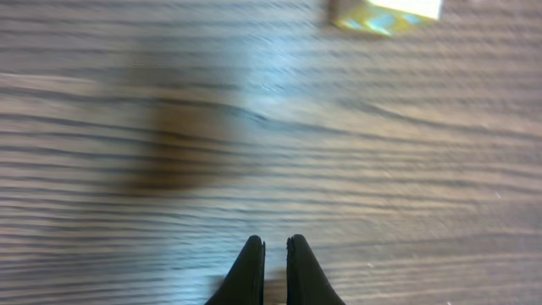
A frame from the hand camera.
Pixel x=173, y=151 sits 11.7 centimeters from the camera.
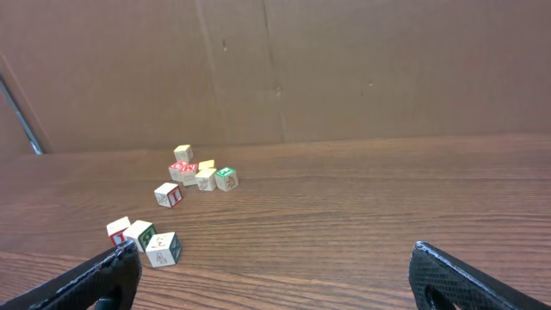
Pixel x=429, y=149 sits 52.1 centimeters from the camera.
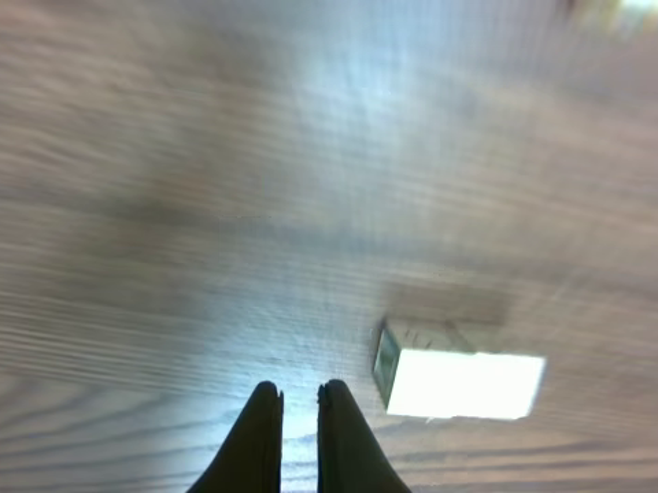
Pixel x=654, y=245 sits 21.8 centimeters from the camera.
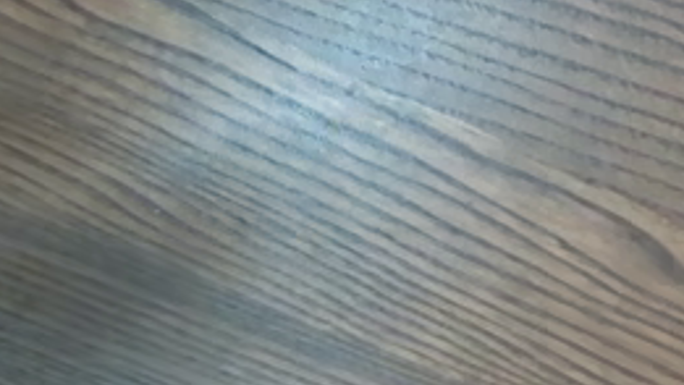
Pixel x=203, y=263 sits 24.8 centimeters from the camera.
